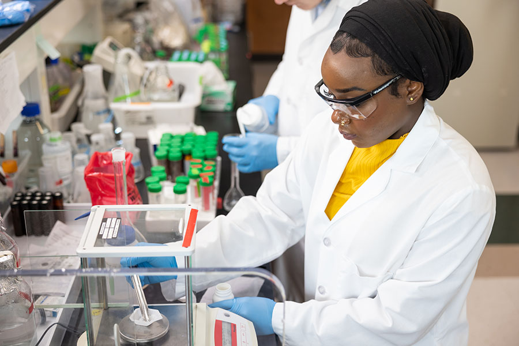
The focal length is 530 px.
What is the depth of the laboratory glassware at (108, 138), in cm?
224.8
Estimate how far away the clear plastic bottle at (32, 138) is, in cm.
208.6
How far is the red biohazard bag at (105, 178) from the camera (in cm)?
171.6
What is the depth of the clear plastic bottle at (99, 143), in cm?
217.8
